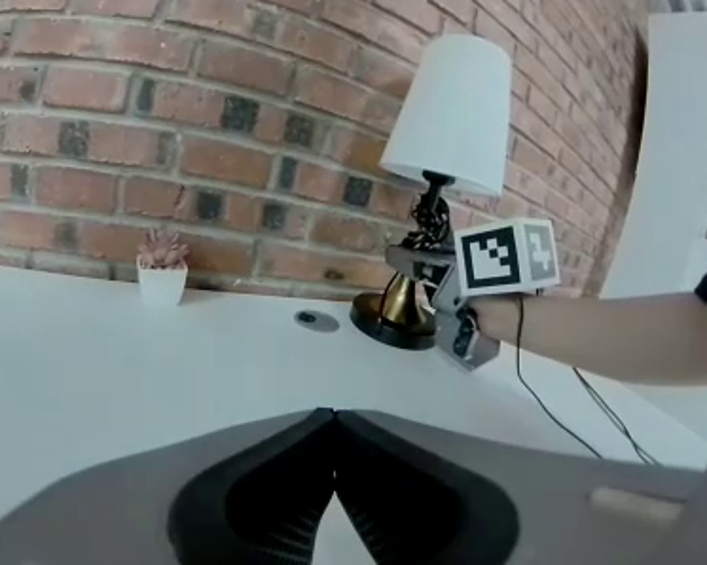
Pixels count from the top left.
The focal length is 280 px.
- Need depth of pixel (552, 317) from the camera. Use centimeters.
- 23.3 centimeters or so.
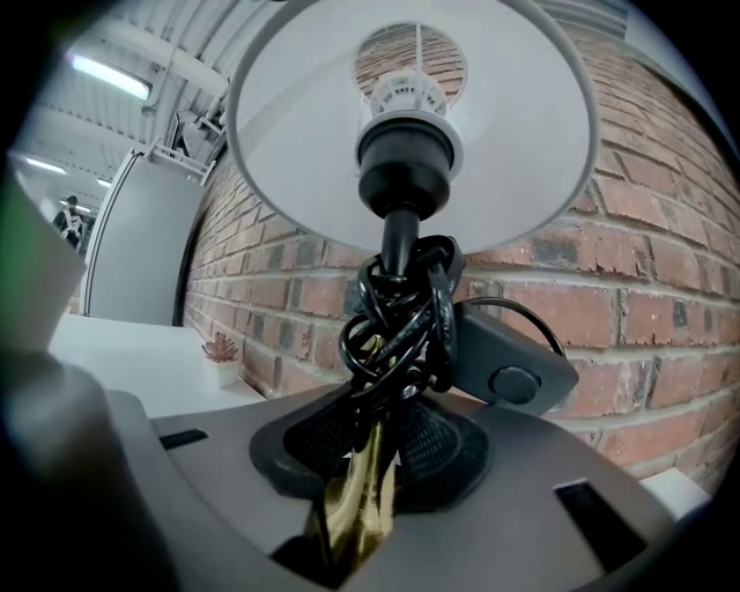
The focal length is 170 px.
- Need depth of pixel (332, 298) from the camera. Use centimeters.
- 19.4 centimeters or so.
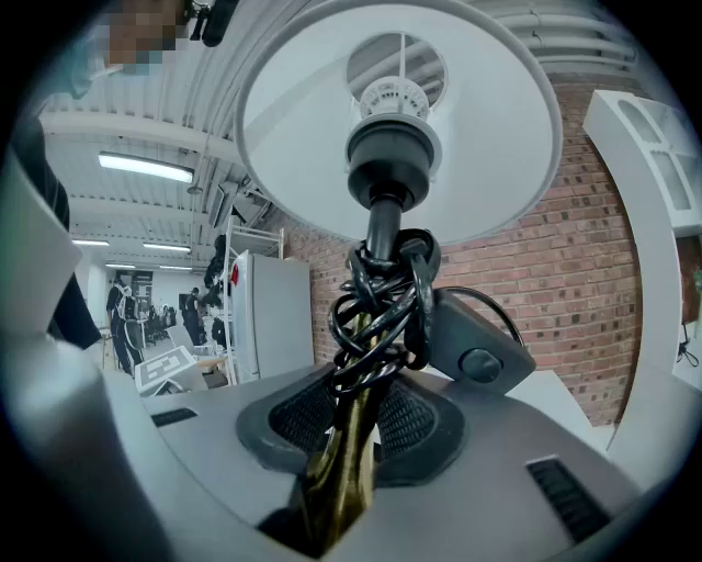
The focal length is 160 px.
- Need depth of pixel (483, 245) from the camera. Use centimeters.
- 68.5 centimeters or so.
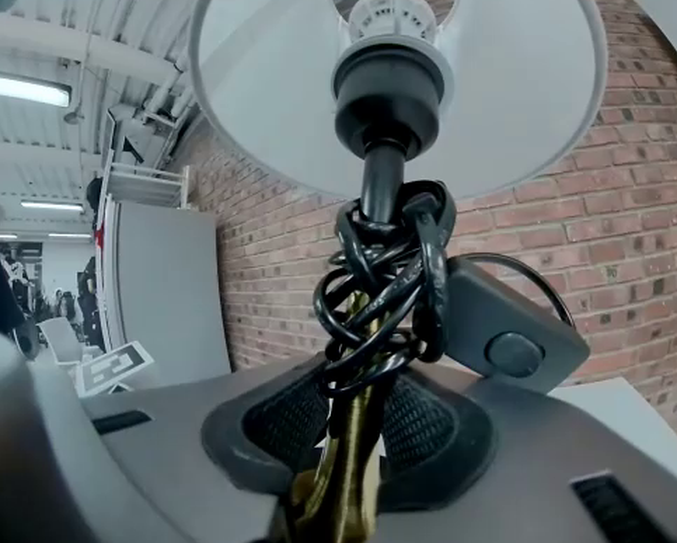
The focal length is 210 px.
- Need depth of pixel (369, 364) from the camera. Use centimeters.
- 8.2 centimeters or so.
